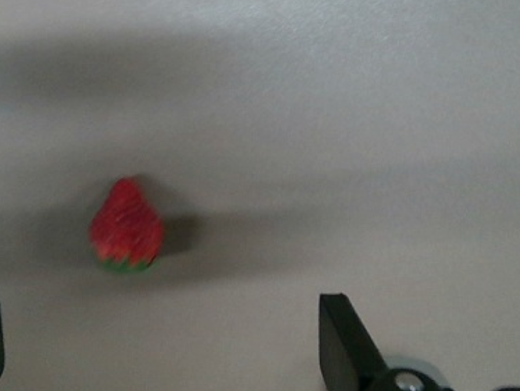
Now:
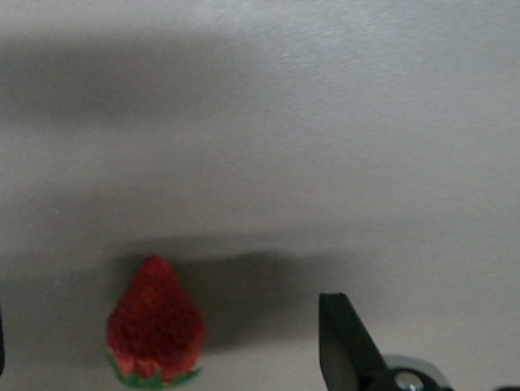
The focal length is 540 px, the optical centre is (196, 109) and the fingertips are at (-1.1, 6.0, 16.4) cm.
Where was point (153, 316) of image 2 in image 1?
[123, 217]
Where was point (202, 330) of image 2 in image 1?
[163, 227]
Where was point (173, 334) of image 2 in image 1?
[138, 230]
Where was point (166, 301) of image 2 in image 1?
[133, 207]
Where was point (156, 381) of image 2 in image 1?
[124, 264]
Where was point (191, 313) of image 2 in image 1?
[154, 215]
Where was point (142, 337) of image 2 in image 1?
[115, 232]
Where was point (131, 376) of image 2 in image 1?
[105, 260]
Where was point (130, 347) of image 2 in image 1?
[105, 240]
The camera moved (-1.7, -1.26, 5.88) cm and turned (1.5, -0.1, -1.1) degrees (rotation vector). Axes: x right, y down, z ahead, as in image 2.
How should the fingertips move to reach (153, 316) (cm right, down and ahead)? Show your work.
Match in image 1: (123, 217)
Lens distortion: small
Without the rotation = (123, 217) rotated by (-1.5, 0.1, 1.1) degrees = (121, 230)
Disparity in y = 230 - 316 = -86 px
Pixels from centre = 230 - 109 = 121 px
Depth = (focal length * move down - pixels from centre * move ahead) / disparity = (540 * (-1.26) - 121 * 5.88) / (-86) = (-680.4 - 711.48) / (-86) = -1391.88 / (-86) = 16.2 cm
Right of the camera = (x - centre x) * depth / focal length = (153 - 196) * 16.2 / 540 = -1.3 cm
Down from the camera = (y - centre y) * depth / focal length = (316 - 109) * 16.2 / 540 = 6.2 cm
Offset = (right, down, depth) - fingertips = (-1.3, 6.2, 16.2) - (-1.1, 6.0, 16.4) = (-0.2, 0.2, -0.2) cm
Between the fingers? yes
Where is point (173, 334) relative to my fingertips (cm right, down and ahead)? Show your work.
Match in image 1: (138, 230)
Lens distortion: small
Without the rotation = (138, 230) rotated by (-1.5, 0.1, 1.1) degrees = (136, 244)
Disparity in y = 244 - 334 = -90 px
Pixels from centre = 244 - 109 = 135 px
Depth = (focal length * move down - pixels from centre * move ahead) / disparity = (540 * (-1.26) - 135 * 5.88) / (-90) = (-680.4 - 793.8) / (-90) = -1474.2 / (-90) = 16.4 cm
Right of the camera = (x - centre x) * depth / focal length = (173 - 196) * 16.4 / 540 = -0.7 cm
Down from the camera = (y - centre y) * depth / focal length = (334 - 109) * 16.4 / 540 = 6.8 cm
Offset = (right, down, depth) - fingertips = (-0.7, 6.8, 16.4) - (-1.1, 6.0, 16.4) = (0.4, 0.8, 0.0) cm
Between the fingers? yes
